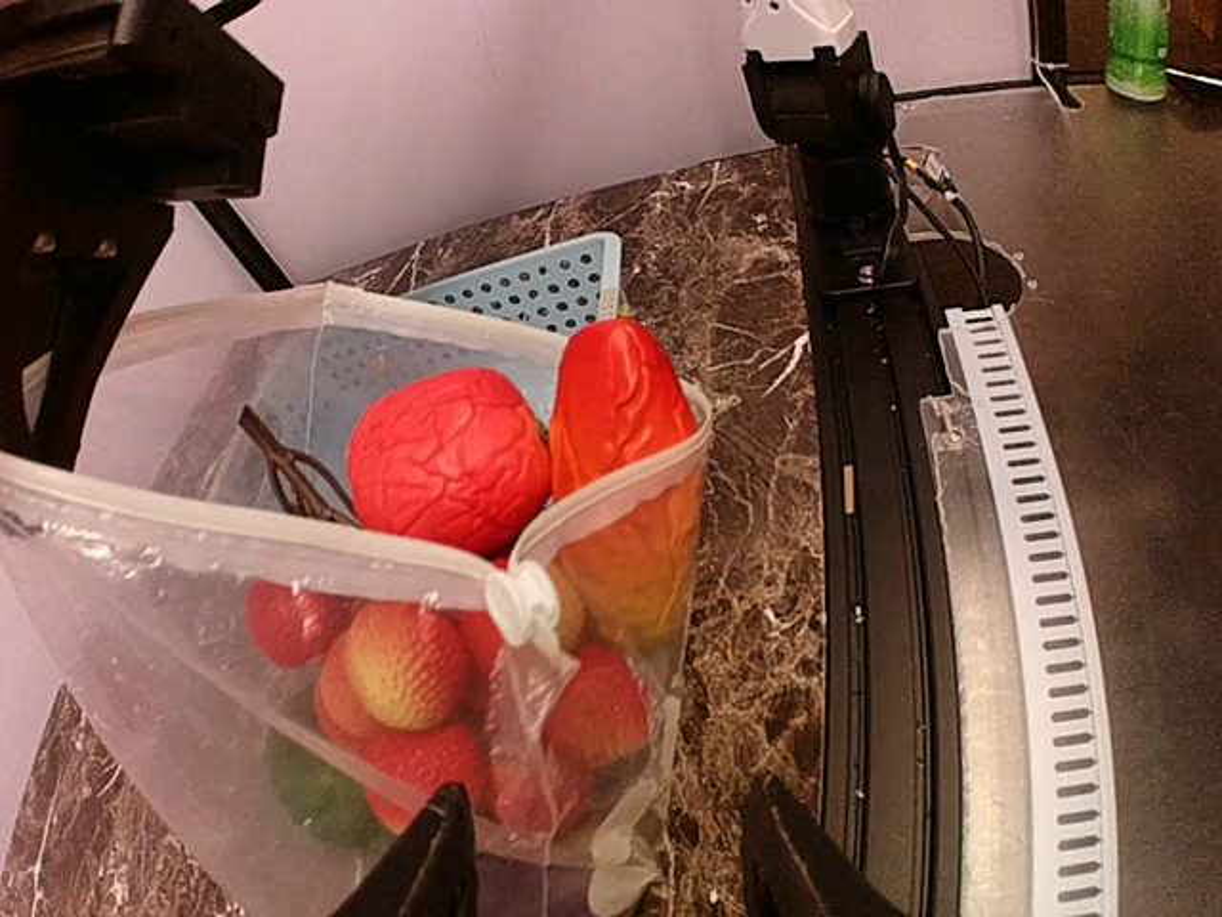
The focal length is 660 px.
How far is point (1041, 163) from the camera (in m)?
0.409
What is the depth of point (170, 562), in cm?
10.2
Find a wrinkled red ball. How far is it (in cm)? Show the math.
Position in the image: (447, 457)
Edges: (350, 462), (548, 462)
Apparent size = 548 - 350 = 198 px
Real size ≈ 6.2 cm
Depth = focal length · real size / apparent size = 660 · 6.2 / 198 = 20.7 cm
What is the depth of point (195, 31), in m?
0.079
